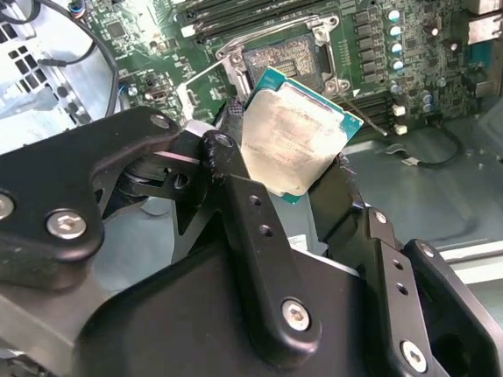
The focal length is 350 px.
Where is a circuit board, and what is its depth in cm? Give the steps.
Position in the image: (360, 27)
Opposite edges: (109, 45), (492, 45)
Span in the image = 492 - 109 = 383 px
Actual span ~ 30.7 cm
Distance from the camera = focal length * actual span / span in the image = 350 * 30.7 / 383 = 28.1 cm
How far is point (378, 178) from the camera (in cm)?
29.8
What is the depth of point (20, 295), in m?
0.055
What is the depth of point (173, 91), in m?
0.310
